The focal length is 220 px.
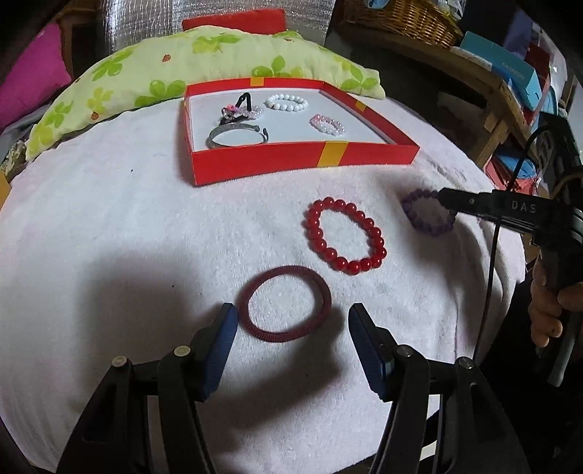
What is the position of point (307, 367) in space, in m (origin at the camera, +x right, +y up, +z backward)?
(0.009, -0.065, -0.112)

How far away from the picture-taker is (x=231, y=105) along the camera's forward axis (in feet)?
0.718

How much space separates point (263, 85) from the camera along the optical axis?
328 mm

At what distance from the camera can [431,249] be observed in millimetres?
173

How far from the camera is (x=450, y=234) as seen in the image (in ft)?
0.623

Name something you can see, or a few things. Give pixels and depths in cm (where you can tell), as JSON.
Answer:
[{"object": "red box", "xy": [302, 162], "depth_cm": 19.2}, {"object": "magenta cushion", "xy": [28, 80]}, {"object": "silver bangle", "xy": [237, 134]}, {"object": "pink bead bracelet", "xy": [327, 124]}, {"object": "red bead bracelet", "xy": [344, 235]}, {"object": "white bead bracelet", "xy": [286, 103]}]

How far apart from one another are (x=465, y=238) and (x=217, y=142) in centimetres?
28.8

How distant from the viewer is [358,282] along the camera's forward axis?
5.65 inches

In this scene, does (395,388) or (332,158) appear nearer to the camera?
(395,388)

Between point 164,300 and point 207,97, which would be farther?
point 207,97

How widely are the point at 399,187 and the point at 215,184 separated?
184mm

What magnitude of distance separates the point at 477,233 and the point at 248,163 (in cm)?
27.3

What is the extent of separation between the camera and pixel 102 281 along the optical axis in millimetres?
113

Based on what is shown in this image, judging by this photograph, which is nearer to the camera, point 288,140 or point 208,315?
point 208,315

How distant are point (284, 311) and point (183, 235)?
87 millimetres

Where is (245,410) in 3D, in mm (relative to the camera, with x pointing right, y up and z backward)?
(-24, -84, -94)

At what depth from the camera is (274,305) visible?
12.8 cm

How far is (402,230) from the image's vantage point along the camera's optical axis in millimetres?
178
